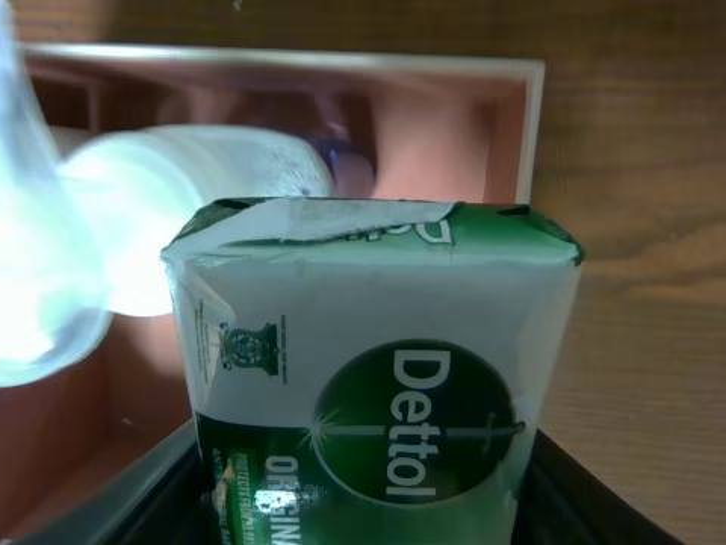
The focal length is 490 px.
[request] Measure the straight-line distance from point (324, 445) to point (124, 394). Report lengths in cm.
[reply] 23.7
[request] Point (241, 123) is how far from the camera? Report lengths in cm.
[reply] 22.2
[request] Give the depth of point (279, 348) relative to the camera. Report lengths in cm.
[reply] 6.2
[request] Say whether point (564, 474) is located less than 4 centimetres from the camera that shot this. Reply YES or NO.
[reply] NO
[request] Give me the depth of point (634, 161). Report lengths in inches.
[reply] 8.1
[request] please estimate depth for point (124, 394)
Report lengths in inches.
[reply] 10.4
